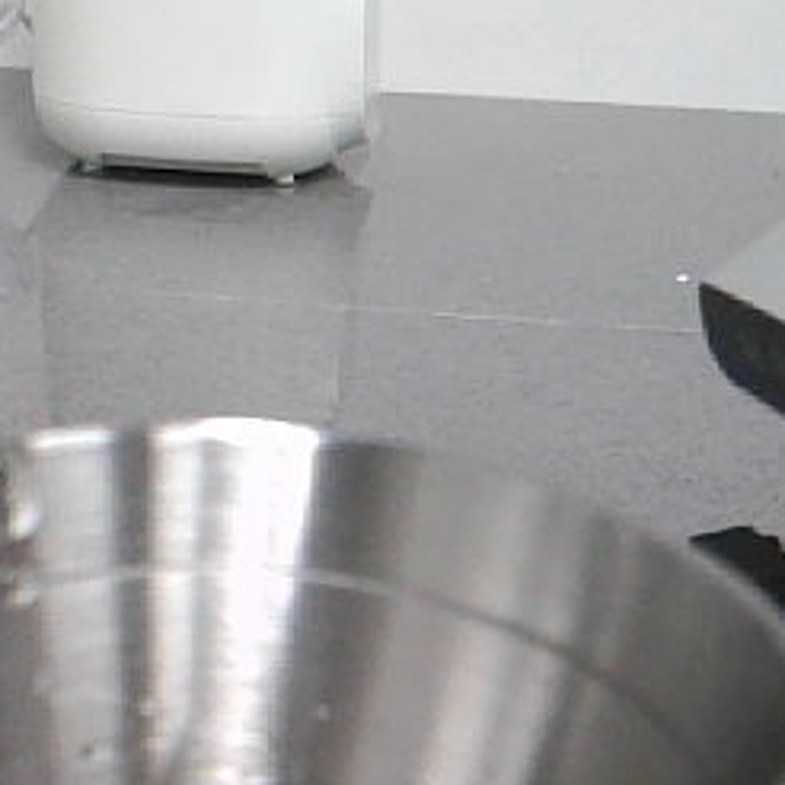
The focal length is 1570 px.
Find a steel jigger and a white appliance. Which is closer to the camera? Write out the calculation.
Steel jigger: at (298, 761), depth ≈ 10.1 cm
White appliance: at (202, 20), depth ≈ 89.0 cm
Comparison: 10.1 < 89.0
Closer: steel jigger
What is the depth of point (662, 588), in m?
0.087
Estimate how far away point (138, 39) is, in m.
0.902
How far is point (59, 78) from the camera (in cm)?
93.6
